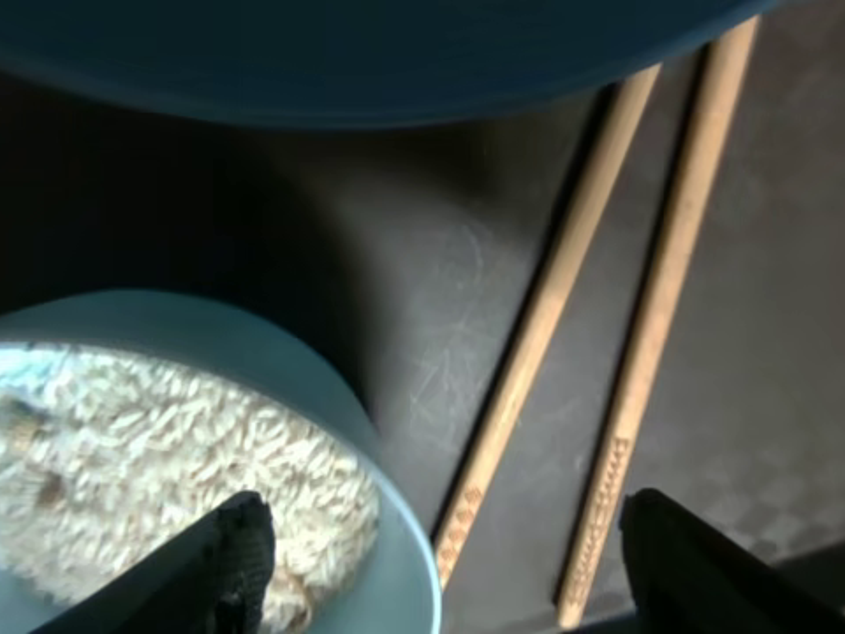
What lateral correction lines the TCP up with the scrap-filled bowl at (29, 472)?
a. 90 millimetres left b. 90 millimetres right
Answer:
a
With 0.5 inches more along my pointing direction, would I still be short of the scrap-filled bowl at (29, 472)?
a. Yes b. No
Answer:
a
